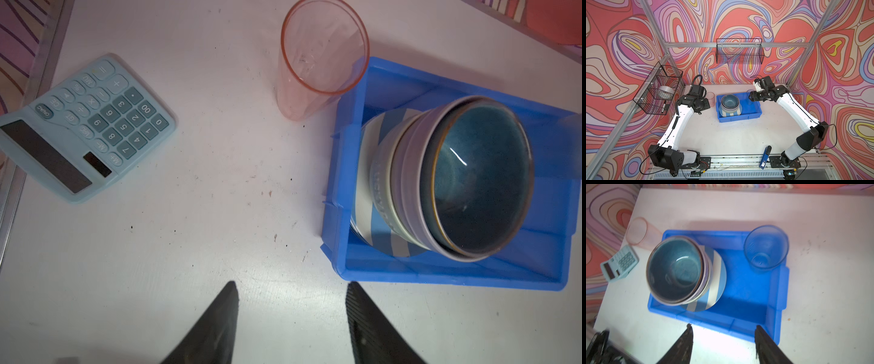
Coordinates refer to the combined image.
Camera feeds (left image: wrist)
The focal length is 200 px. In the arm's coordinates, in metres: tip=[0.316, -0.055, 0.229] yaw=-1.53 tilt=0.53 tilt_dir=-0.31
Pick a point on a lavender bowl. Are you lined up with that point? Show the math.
Lavender bowl: pixel (406, 176)
Where the gripper would land: (261, 218)
Error right in the picture ≈ 0.125 m
Error up in the picture ≈ 0.055 m
Picture right, in the arm's axes = (cos(yaw), sin(yaw)) = (cos(-1.53), sin(-1.53)) = (0.041, -0.999)
Picture up, in the arm's axes = (-sin(yaw), cos(yaw)) = (0.999, 0.041)
Move = error right × picture right + error up × picture up = 0.125 × (0.041, -0.999) + 0.055 × (0.999, 0.041) = (0.060, -0.123) m
New position = tip + move = (0.316, -0.055) + (0.060, -0.123) = (0.376, -0.178) m
Length of the move = √(0.060² + (-0.123)²) = 0.137 m
Lined up (within 0.02 m)? 0.137 ≥ 0.02, so no
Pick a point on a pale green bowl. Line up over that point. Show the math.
Pale green bowl: pixel (383, 201)
Where the gripper would land: (261, 218)
Error right in the picture ≈ 0.127 m
Error up in the picture ≈ 0.030 m
Picture right, in the arm's axes = (cos(yaw), sin(yaw)) = (cos(-1.53), sin(-1.53)) = (0.041, -0.999)
Picture up, in the arm's axes = (-sin(yaw), cos(yaw)) = (0.999, 0.041)
Move = error right × picture right + error up × picture up = 0.127 × (0.041, -0.999) + 0.030 × (0.999, 0.041) = (0.035, -0.126) m
New position = tip + move = (0.316, -0.055) + (0.035, -0.126) = (0.351, -0.181) m
Length of the move = √(0.035² + (-0.126)²) = 0.131 m
Lined up before the move (within 0.02 m)? 0.131 ≥ 0.02, so no
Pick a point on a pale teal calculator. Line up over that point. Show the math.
Pale teal calculator: pixel (85, 125)
Where the gripper would land: (261, 218)
Error right in the picture ≈ -0.213 m
Error up in the picture ≈ 0.116 m
Picture right, in the arm's axes = (cos(yaw), sin(yaw)) = (cos(-1.53), sin(-1.53)) = (0.041, -0.999)
Picture up, in the arm's axes = (-sin(yaw), cos(yaw)) = (0.999, 0.041)
Move = error right × picture right + error up × picture up = -0.213 × (0.041, -0.999) + 0.116 × (0.999, 0.041) = (0.107, 0.218) m
New position = tip + move = (0.316, -0.055) + (0.107, 0.218) = (0.423, 0.163) m
Length of the move = √(0.107² + 0.218²) = 0.243 m
Lined up before the move (within 0.02 m)? 0.243 ≥ 0.02, so no
